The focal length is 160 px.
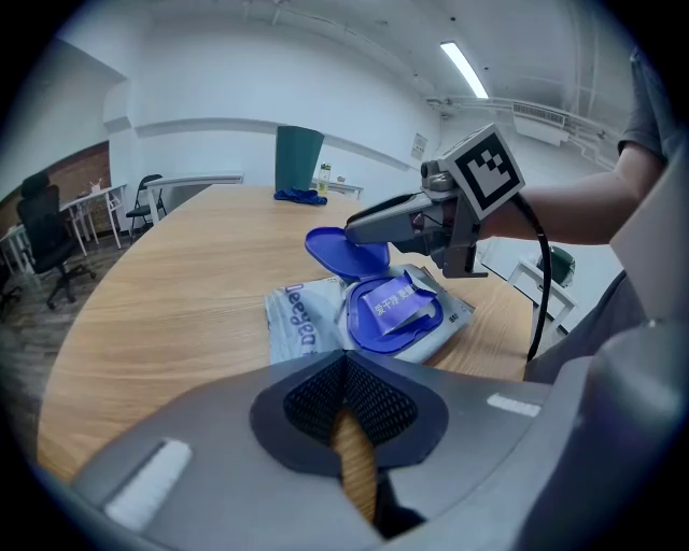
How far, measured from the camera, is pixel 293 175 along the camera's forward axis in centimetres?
62.1

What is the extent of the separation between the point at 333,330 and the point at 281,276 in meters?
0.108

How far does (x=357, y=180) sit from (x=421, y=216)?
3.271 metres

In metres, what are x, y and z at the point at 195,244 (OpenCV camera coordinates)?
(-0.230, -0.042, 0.200)

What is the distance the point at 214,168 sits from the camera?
1705mm

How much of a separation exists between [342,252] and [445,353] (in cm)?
14.9

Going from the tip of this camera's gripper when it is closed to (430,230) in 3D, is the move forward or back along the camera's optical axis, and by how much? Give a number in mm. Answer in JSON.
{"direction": "forward", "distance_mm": 45}

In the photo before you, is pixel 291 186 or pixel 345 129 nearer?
pixel 291 186

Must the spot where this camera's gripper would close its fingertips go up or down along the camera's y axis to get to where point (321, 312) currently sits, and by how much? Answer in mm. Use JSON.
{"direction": "up", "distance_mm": 22}

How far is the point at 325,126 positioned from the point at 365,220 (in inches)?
113.49

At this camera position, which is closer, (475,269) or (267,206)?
(475,269)

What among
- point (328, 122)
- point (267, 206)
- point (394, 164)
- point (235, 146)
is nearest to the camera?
point (267, 206)

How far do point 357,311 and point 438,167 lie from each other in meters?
0.173

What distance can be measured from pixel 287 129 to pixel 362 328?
752mm

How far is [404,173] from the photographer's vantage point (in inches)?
129.67

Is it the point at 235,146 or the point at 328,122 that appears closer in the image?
the point at 235,146

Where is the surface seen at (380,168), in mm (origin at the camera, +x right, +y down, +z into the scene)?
(776, -2118, 2960)

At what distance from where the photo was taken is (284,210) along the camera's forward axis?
0.432m

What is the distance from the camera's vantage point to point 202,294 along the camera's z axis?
5.26 inches

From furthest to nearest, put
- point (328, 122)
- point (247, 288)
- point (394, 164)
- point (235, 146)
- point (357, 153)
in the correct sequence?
point (394, 164) > point (357, 153) > point (328, 122) > point (235, 146) > point (247, 288)

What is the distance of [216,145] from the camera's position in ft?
5.064

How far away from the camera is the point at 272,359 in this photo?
9.8 cm

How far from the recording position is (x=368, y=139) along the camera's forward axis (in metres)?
2.435

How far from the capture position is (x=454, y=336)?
152mm

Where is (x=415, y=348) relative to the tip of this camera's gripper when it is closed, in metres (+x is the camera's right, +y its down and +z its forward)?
(0.050, 0.008, 0.006)

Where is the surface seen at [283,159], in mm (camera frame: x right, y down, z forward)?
(-246, -467, 577)

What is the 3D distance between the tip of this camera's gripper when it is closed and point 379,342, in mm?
25
